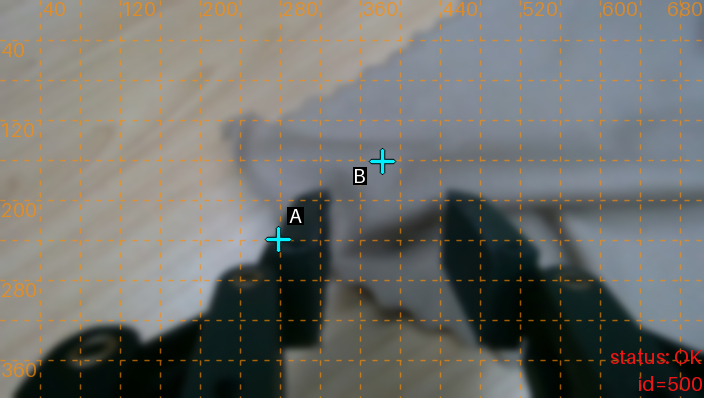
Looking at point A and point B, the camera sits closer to point A.
